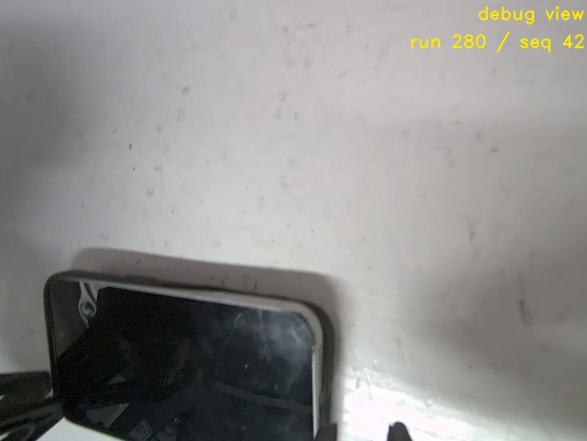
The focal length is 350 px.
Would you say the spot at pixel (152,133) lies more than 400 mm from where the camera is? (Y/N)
N.
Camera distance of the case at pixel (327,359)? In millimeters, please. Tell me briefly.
Depth: 140 mm.
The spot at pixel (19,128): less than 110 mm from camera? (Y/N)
N.
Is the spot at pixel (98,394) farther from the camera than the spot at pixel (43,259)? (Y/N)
N.
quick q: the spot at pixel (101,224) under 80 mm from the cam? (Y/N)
N.
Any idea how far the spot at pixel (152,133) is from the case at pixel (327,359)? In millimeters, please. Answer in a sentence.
They're about 127 mm apart.
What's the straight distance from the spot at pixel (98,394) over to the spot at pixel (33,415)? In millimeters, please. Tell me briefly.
Around 25 mm.
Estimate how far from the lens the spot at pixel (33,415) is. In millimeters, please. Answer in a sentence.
That's 183 mm.
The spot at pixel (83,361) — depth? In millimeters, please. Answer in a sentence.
I'd say 192 mm.
